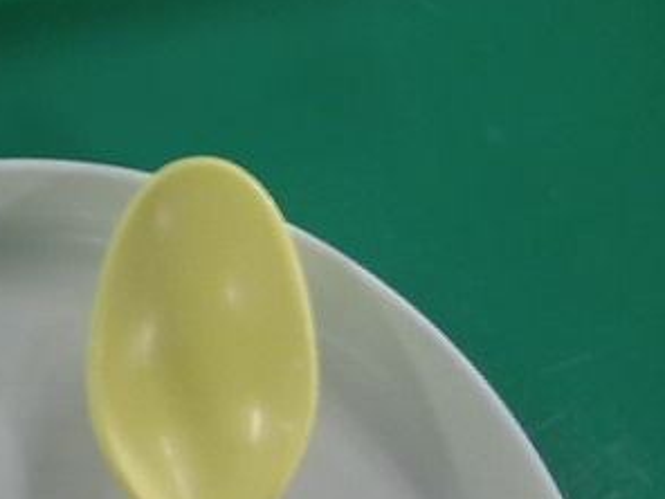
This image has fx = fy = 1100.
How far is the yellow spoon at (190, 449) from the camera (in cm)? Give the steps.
True size ≈ 3.1 cm
Edge pixels: (104, 449), (302, 449)
Apparent size = 302 − 104 = 198 px
Distance from the camera = focal length × true size / apparent size = 1100 × 3.1 / 198 = 17.2 cm
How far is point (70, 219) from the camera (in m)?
0.18
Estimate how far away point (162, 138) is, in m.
0.20
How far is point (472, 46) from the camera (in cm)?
20.5
